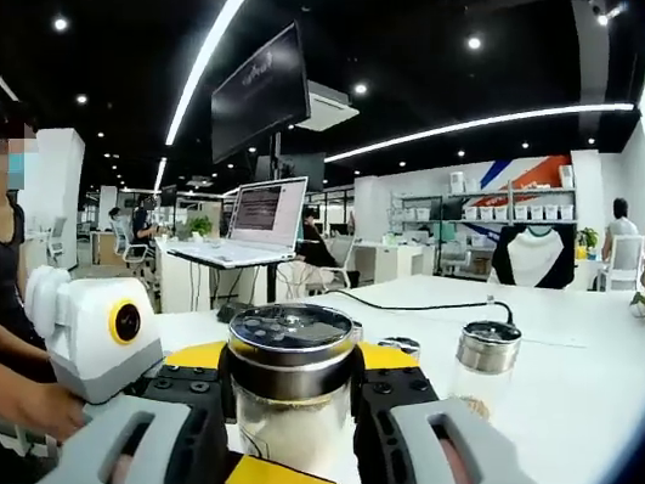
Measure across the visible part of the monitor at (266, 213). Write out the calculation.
Actual span ≈ 21.7 cm
Edges: (262, 242), (271, 181)
Span in the image = √((271 - 262)² + (242 - 181)²) = 62 px
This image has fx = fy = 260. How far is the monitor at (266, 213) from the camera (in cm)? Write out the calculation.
Distance from the camera = focal length × actual span / span in the image = 260 × 21.7 / 62 = 91.0 cm
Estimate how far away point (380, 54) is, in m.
2.333
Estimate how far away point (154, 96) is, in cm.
316.0
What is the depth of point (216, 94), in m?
1.006
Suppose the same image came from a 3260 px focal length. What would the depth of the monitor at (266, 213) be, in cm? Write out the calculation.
Distance from the camera = focal length × actual span / span in the image = 3260 × 21.7 / 62 = 1141.0 cm
